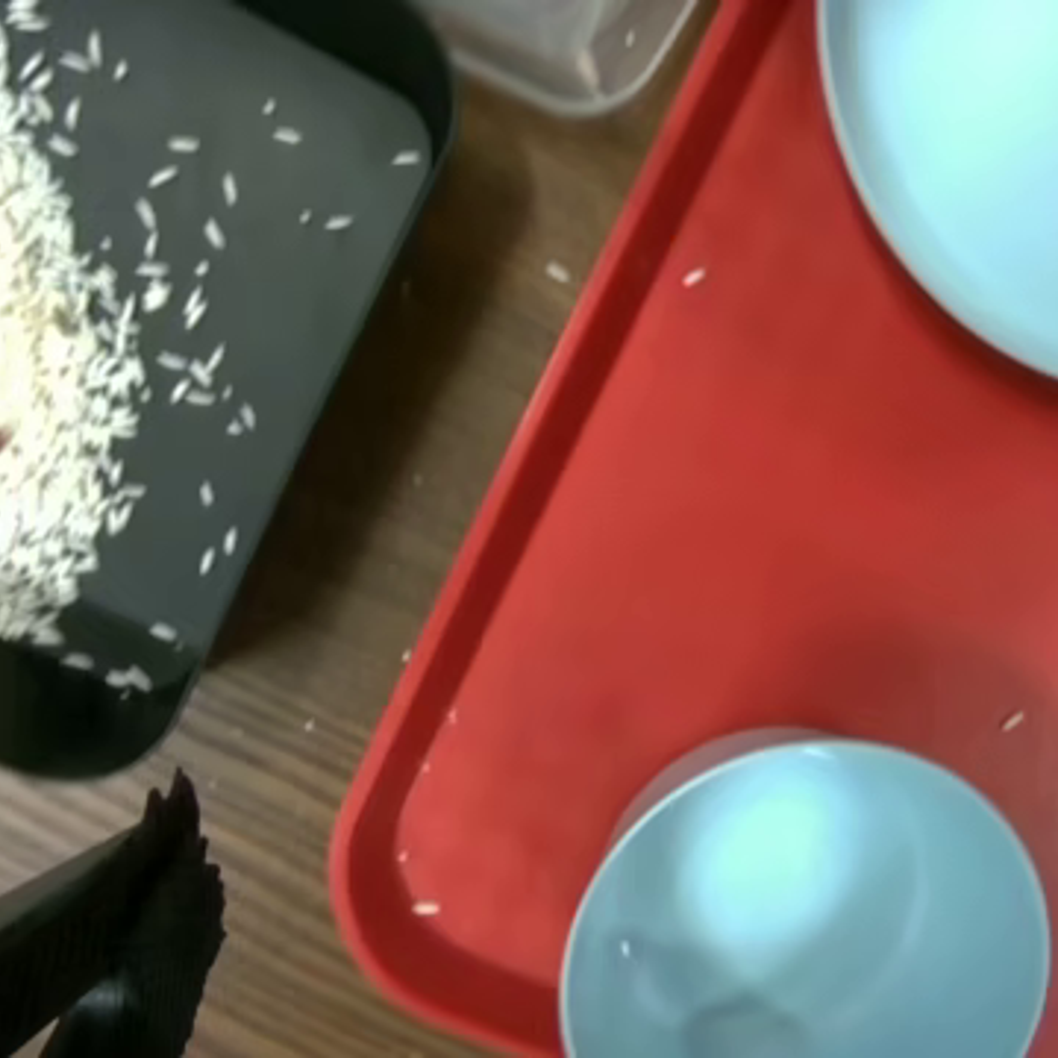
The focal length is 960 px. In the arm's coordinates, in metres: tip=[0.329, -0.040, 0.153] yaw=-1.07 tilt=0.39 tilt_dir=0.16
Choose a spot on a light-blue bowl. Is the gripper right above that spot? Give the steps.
Light-blue bowl: at (809, 924)
Going straight down, the gripper lands at: (585, 604)
Offset right in the image ≈ 0.064 m
Offset up in the image ≈ -0.094 m
Image right, in the arm's axes = (cos(yaw), sin(yaw)) = (cos(-1.07), sin(-1.07)) = (0.480, -0.877)
Image up, in the arm's axes = (-sin(yaw), cos(yaw)) = (0.877, 0.480)
Move = offset right × image right + offset up × image up = 0.064 × (0.480, -0.877) + (-0.094) × (0.877, 0.480) = (-0.052, -0.101) m
Goal = tip + move = (0.329, -0.040) + (-0.052, -0.101) = (0.277, -0.141) m
Length of the move = √((-0.052)² + (-0.101)²) = 0.114 m
Lined up (within 0.02 m)? 0.114 ≥ 0.02, so no
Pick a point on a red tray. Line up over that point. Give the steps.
Red tray: at (830, 530)
Going straight down, the gripper lands at: (585, 604)
Offset right in the image ≈ 0.067 m
Offset up in the image ≈ 0.019 m
Image right, in the arm's axes = (cos(yaw), sin(yaw)) = (cos(-1.07), sin(-1.07)) = (0.480, -0.877)
Image up, in the arm's axes = (-sin(yaw), cos(yaw)) = (0.877, 0.480)
Move = offset right × image right + offset up × image up = 0.067 × (0.480, -0.877) + 0.019 × (0.877, 0.480) = (0.049, -0.050) m
Goal = tip + move = (0.329, -0.040) + (0.049, -0.050) = (0.378, -0.090) m
Length of the move = √(0.049² + (-0.050)²) = 0.070 m
Lined up before moving (within 0.02 m)? 0.070 ≥ 0.02, so no
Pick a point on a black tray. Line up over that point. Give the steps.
Black tray: at (333, 57)
Going straight down, the gripper lands at: (585, 604)
Offset right in the image ≈ -0.061 m
Offset up in the image ≈ 0.136 m
Image right, in the arm's axes = (cos(yaw), sin(yaw)) = (cos(-1.07), sin(-1.07)) = (0.480, -0.877)
Image up, in the arm's axes = (-sin(yaw), cos(yaw)) = (0.877, 0.480)
Move = offset right × image right + offset up × image up = -0.061 × (0.480, -0.877) + 0.136 × (0.877, 0.480) = (0.090, 0.119) m
Goal = tip + move = (0.329, -0.040) + (0.090, 0.119) = (0.419, 0.079) m
Length of the move = √(0.090² + 0.119²) = 0.149 m
Lined up before moving (within 0.02 m)? 0.149 ≥ 0.02, so no
